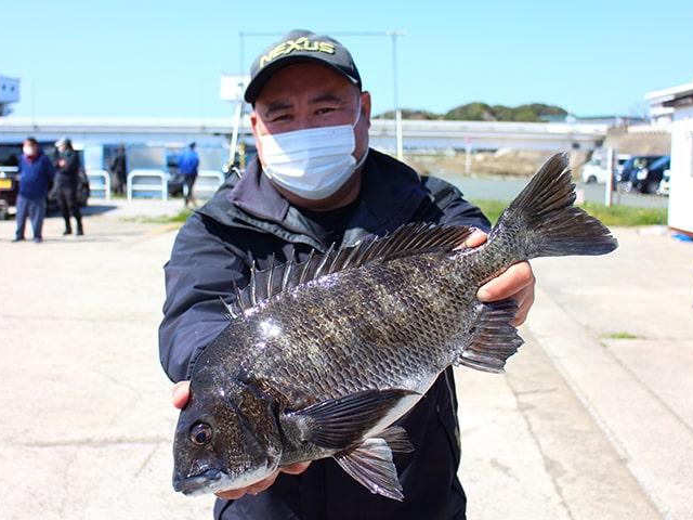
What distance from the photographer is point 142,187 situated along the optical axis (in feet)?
82.9

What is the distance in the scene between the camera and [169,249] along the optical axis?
476 inches

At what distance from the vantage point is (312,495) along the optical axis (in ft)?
6.75

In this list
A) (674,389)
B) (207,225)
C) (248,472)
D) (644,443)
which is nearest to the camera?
(248,472)

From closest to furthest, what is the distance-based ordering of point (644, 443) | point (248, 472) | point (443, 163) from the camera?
point (248, 472) < point (644, 443) < point (443, 163)

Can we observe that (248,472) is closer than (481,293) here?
Yes

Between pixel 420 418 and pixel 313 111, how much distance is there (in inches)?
41.7

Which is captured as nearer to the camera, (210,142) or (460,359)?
(460,359)

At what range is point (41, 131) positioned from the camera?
189 ft

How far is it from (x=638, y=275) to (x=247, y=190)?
367 inches

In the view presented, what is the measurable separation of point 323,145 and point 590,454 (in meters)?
3.05

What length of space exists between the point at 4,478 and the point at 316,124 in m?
3.04

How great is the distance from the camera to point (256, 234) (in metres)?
2.19

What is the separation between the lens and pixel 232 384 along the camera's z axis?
5.26 feet

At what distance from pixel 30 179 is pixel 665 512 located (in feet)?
41.9

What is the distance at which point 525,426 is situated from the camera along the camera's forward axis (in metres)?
4.78

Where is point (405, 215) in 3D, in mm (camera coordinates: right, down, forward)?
(189, -144, 2209)

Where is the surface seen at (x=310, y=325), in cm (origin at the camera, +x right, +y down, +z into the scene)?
(-9, 16, 169)

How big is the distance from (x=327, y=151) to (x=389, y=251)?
564mm

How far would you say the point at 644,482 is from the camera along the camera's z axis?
393 centimetres

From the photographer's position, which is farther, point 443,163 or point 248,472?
point 443,163

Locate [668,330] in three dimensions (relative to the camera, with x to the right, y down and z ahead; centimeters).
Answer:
(334, 74, 718)

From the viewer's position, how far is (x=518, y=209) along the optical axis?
1.93 meters
